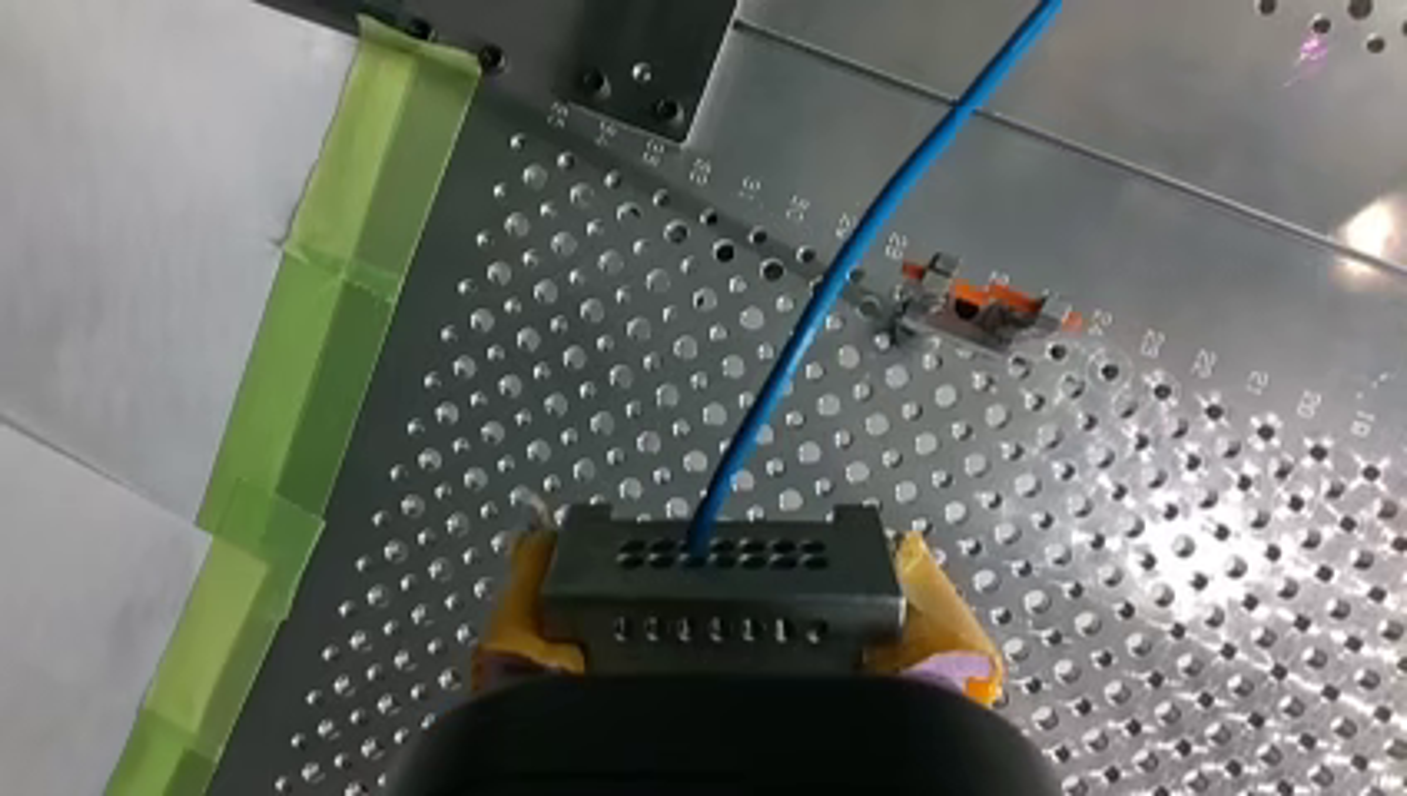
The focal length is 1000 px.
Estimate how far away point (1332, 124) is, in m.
0.358
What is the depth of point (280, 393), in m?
0.407
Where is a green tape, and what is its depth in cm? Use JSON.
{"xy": [413, 77], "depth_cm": 39.3}
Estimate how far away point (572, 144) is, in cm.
38.7
